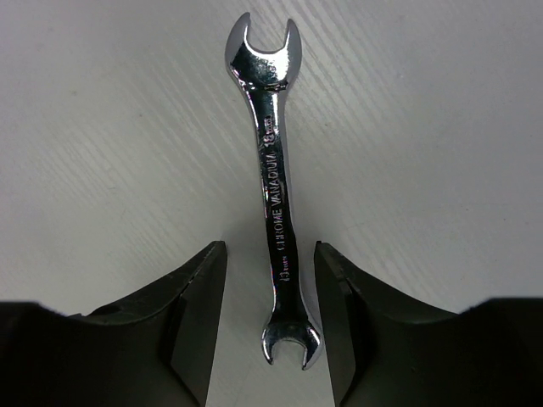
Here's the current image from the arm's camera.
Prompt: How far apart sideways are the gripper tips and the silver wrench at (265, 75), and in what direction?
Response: 0.2 centimetres left

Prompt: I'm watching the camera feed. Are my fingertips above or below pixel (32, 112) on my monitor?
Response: below

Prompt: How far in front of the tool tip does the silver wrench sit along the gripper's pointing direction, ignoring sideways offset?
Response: 4.5 centimetres

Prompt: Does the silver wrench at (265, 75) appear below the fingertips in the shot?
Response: no

